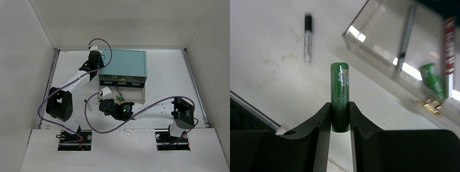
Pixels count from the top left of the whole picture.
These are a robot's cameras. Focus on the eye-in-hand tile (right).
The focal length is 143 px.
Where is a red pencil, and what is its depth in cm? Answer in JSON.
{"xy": [448, 47], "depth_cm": 24.2}
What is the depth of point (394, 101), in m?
0.249
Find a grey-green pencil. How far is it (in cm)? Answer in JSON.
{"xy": [405, 40], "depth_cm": 25.1}
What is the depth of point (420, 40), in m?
0.248
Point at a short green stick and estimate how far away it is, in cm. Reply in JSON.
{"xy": [339, 90], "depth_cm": 13.2}
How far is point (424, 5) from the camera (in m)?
0.250
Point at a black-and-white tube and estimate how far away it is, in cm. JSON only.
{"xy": [308, 37], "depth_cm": 26.9}
